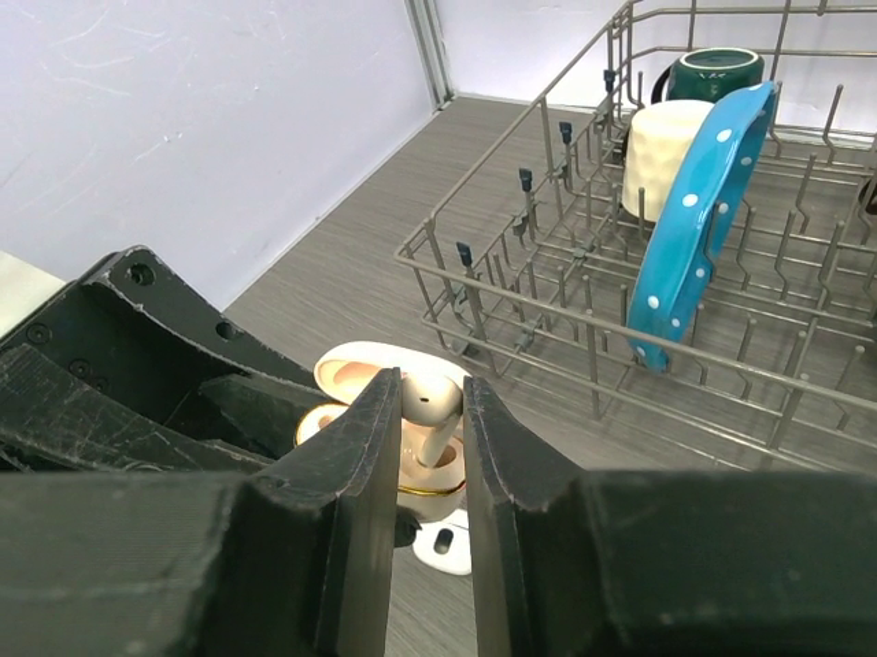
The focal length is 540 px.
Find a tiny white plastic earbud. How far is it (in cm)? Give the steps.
Position in the image: (430, 396)
Edge pixels: (432, 374), (432, 466)
Apparent size = 466 − 374 = 92 px
Real size ≈ 2.7 cm
Depth = focal length × real size ÷ apparent size = 540 × 2.7 ÷ 92 = 15.8 cm
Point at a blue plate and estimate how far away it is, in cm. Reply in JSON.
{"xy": [710, 184], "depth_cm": 27.1}
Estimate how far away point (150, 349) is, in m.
0.18
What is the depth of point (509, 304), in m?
0.54
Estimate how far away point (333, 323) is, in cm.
58.5
